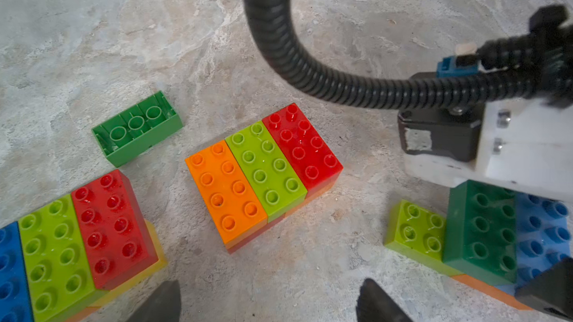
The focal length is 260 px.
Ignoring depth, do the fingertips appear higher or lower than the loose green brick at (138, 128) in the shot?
The fingertips are lower in the shot.
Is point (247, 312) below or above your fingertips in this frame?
Point (247, 312) appears below the fingertips in the frame.
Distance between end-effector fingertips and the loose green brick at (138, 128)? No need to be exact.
0.17 m from the fingertips.
